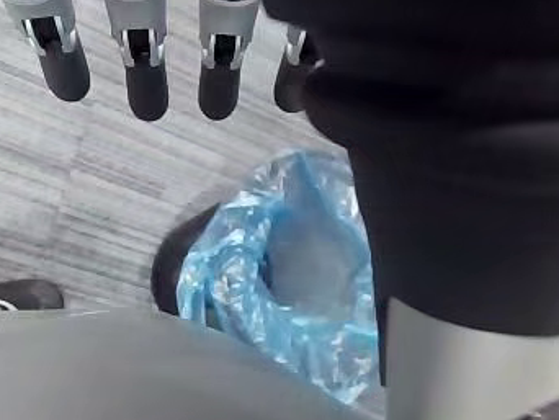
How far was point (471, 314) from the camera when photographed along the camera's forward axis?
7.9 cm

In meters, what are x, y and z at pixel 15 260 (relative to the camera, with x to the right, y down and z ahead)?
(-0.301, 0.058, 0.548)

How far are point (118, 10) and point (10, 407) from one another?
0.355ft

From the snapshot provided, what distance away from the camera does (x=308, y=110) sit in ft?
0.24

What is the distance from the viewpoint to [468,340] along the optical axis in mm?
83

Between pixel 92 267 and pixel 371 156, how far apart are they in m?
0.58

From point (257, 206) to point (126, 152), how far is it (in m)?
0.27

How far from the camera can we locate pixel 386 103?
6.3 centimetres

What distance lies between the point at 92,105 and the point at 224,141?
18.8 centimetres

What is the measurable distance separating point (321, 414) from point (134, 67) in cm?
12.2

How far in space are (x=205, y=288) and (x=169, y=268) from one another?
8.86 inches

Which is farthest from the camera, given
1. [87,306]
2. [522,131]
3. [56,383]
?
[87,306]

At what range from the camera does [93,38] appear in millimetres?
623

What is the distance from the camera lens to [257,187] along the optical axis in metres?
0.45

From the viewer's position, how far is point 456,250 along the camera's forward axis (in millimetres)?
71

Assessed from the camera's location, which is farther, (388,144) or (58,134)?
(58,134)

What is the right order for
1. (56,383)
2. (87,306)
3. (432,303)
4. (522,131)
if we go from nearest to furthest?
(522,131) → (432,303) → (56,383) → (87,306)

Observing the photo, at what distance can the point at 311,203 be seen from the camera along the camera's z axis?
484 mm

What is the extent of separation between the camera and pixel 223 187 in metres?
0.69

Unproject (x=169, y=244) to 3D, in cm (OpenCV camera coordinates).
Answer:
(-14.5, 4.4, 64.2)

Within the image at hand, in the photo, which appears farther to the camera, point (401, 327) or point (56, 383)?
point (56, 383)

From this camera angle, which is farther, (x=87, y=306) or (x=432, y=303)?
(x=87, y=306)

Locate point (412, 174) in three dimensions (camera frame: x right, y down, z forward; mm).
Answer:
(17, -5, 66)
